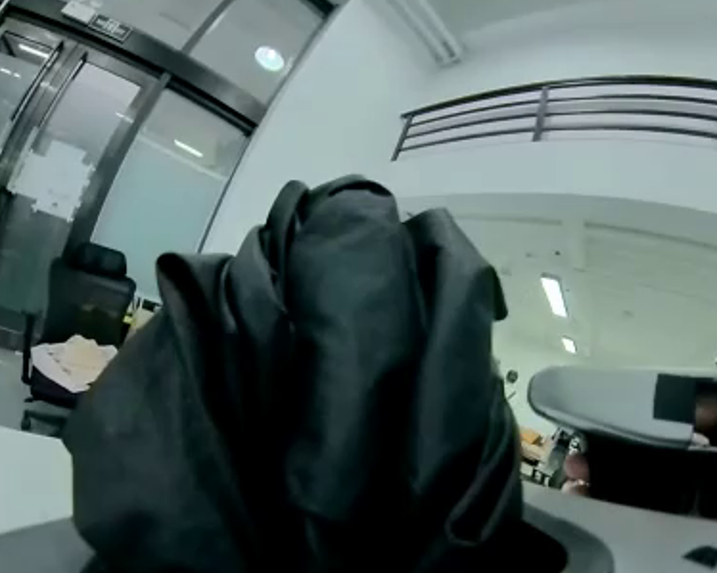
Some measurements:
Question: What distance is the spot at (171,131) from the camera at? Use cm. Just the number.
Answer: 211

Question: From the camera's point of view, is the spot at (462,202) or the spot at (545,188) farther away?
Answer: spot at (462,202)

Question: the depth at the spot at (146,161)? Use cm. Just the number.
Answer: 202

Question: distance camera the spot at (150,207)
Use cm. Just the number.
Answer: 209

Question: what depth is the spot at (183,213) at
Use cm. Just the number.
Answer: 227

